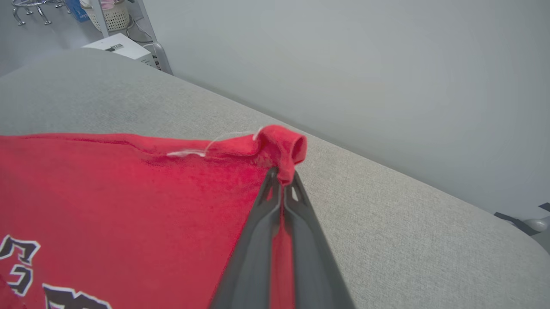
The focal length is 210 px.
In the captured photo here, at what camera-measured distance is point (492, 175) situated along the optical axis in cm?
42.9

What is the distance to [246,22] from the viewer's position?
0.492 metres

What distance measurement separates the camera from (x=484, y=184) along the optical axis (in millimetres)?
453

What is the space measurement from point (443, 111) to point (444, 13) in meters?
0.177

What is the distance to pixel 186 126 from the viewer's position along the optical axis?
1.146ft

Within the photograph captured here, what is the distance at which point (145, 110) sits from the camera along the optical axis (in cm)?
36.7

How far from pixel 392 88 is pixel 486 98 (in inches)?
5.89

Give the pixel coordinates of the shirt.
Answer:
[128,193]

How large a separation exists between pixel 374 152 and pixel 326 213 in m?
0.347

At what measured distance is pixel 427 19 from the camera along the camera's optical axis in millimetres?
318

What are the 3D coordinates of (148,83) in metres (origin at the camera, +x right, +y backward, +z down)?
(-0.252, -0.423, -0.143)

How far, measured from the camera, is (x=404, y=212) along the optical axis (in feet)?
0.964

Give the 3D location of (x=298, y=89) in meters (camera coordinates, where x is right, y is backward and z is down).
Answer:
(0.065, -0.544, -0.167)

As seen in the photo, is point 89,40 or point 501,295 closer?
point 501,295

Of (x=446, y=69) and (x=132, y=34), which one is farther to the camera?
(x=132, y=34)

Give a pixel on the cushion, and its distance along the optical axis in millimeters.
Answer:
[408, 223], 284 millimeters

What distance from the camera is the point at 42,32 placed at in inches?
54.03

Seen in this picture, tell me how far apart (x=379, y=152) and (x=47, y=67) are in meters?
0.807

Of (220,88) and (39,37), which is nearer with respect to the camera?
(220,88)
